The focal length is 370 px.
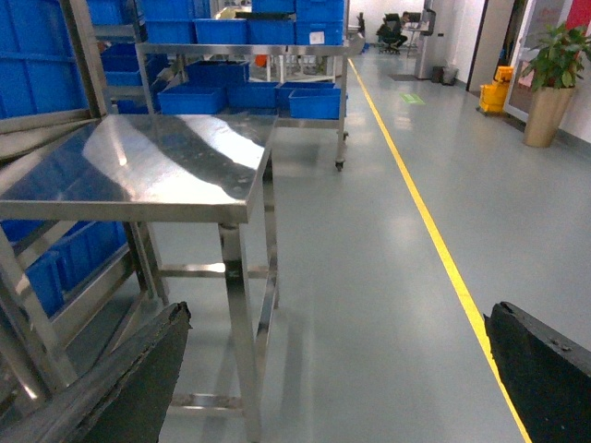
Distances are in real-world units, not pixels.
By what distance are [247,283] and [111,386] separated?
679mm

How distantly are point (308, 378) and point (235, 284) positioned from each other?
26.12 inches

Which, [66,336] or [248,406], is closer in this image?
[248,406]

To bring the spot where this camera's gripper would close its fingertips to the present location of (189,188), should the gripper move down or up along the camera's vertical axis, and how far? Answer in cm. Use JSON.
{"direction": "up", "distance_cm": 9.8}

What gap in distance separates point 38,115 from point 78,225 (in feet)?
1.347

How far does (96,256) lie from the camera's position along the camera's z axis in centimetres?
132.1

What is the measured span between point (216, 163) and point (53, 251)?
2.149 ft

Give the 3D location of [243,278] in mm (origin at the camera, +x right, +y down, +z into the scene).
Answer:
(-114, 94, 712)

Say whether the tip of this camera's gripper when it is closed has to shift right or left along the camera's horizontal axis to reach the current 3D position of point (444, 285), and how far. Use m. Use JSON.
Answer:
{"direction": "right", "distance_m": 0.633}

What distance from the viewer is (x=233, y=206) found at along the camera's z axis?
62.5cm

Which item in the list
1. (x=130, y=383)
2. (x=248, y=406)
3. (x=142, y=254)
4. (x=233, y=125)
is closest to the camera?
(x=130, y=383)

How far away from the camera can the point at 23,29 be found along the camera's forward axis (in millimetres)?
934

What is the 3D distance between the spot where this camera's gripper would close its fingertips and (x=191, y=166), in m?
0.741

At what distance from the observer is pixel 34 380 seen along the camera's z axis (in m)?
0.872

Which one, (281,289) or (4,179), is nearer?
(4,179)

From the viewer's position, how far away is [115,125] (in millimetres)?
1063

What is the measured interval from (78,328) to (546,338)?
4.323 feet

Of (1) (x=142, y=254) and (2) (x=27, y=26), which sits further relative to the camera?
(1) (x=142, y=254)

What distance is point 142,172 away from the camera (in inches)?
29.81

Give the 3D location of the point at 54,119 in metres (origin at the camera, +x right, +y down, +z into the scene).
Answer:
(-0.673, -0.299, 0.997)

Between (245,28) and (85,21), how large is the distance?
5.623 feet

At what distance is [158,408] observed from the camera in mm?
83

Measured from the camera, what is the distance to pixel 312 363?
129.1 cm

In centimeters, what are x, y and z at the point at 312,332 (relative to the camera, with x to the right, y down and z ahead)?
(3.8, 39.5, 141.4)

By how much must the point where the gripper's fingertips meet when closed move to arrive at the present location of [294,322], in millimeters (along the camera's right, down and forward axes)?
(-42, 345, 1362)

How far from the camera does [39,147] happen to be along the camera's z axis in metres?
0.894

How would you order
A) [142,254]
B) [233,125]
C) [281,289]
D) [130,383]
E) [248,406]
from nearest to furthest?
[130,383], [248,406], [233,125], [142,254], [281,289]
